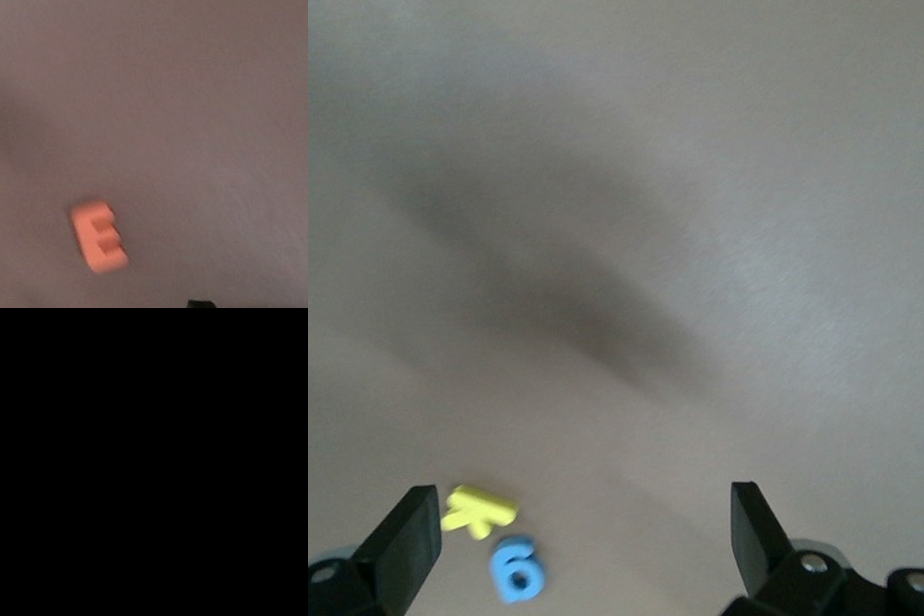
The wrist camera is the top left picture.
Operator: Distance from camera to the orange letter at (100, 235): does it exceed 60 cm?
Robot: No
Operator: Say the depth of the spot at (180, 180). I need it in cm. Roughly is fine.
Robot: 29
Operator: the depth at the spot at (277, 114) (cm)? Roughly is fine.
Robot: 29
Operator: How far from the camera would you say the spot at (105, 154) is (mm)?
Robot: 279
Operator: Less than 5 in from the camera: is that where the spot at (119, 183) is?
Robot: No
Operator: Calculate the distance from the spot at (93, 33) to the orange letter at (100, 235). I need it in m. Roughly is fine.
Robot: 0.10
